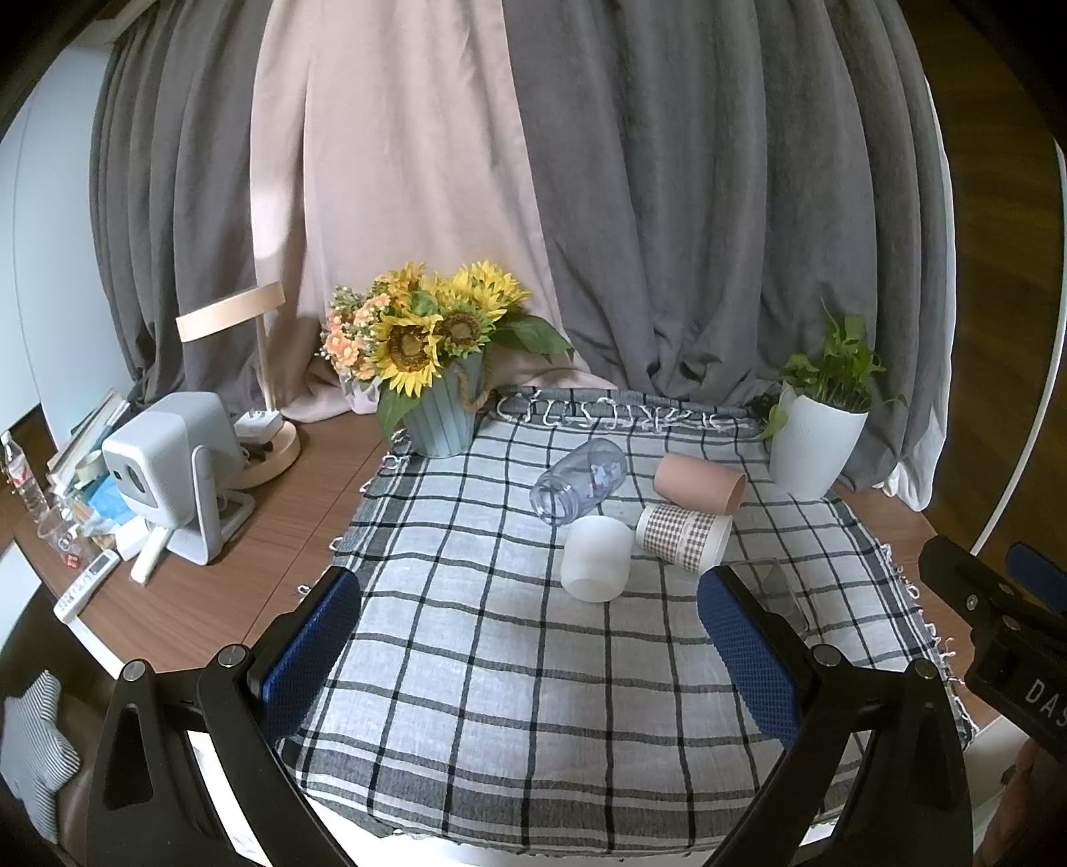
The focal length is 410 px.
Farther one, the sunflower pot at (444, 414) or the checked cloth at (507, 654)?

the sunflower pot

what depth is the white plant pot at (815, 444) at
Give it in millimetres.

approx. 446 millimetres

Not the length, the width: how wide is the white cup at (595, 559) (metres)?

approx. 0.064 metres

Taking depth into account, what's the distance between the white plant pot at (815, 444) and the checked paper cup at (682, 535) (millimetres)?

approx. 254 millimetres

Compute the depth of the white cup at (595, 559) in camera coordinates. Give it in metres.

approx. 0.356 metres

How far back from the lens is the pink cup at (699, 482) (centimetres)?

approx. 45.1 centimetres

